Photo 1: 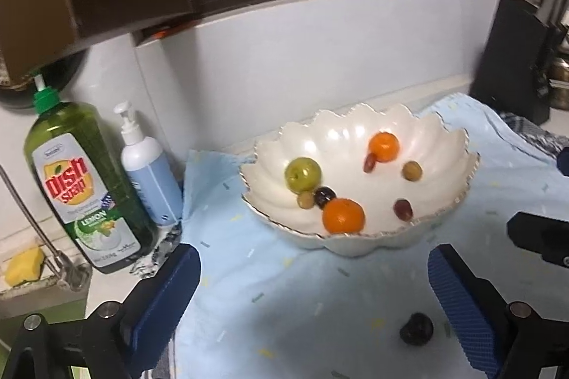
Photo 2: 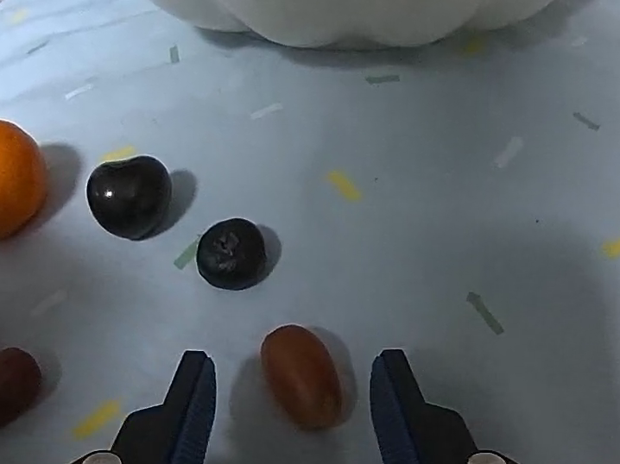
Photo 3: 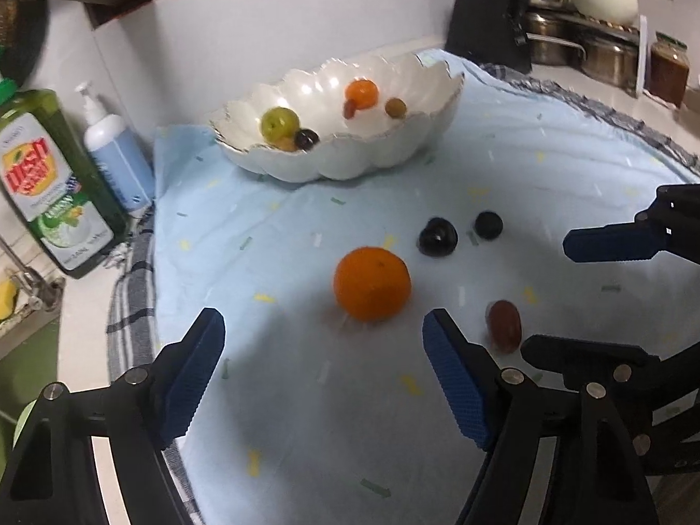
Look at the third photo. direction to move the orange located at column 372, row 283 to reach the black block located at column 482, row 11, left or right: right
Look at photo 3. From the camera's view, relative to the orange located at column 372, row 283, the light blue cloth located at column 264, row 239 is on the left.
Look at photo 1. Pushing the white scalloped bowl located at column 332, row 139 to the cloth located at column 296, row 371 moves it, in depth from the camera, closer
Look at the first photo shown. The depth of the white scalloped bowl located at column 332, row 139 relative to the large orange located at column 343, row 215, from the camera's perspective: farther.
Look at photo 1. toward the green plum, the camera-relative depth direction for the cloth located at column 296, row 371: farther
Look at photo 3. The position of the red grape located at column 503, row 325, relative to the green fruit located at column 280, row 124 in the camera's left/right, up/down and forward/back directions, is 0.15 m right, 0.17 m down and 0.20 m back.
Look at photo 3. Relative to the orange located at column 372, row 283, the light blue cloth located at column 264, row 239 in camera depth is farther.
